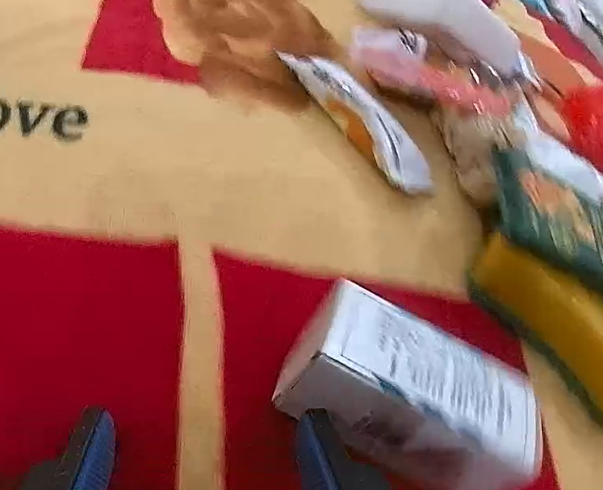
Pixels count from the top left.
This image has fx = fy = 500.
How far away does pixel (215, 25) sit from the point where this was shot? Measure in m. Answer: 0.238 m
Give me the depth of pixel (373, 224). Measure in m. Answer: 0.189 m
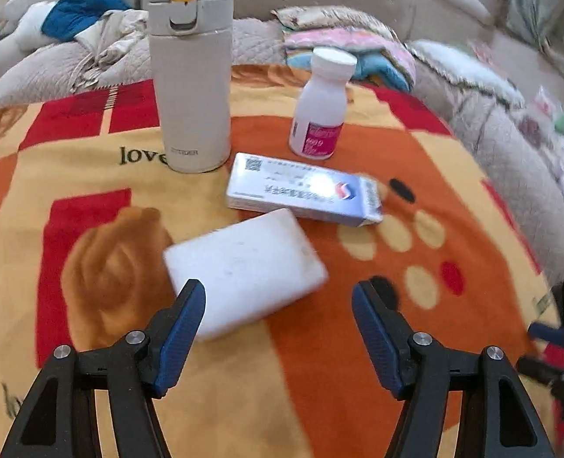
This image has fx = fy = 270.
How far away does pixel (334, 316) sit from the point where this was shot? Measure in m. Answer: 0.175 m
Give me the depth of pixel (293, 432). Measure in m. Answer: 0.128 m
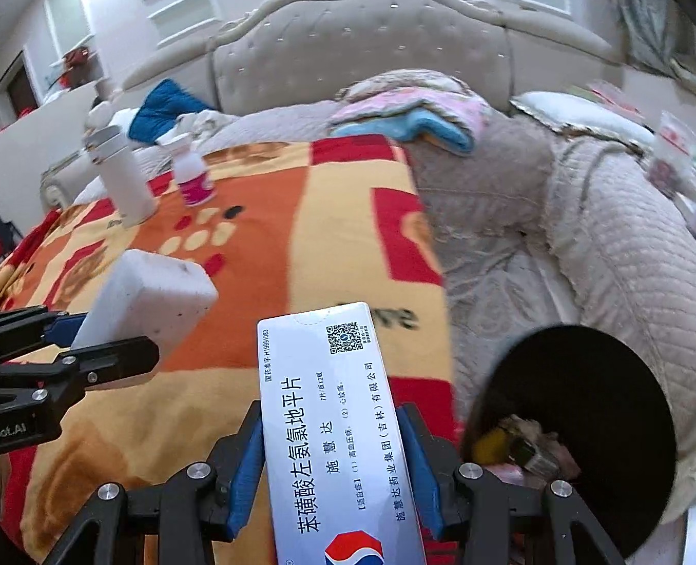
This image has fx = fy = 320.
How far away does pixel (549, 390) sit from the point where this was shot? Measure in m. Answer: 0.260 m
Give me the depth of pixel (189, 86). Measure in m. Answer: 1.403 m
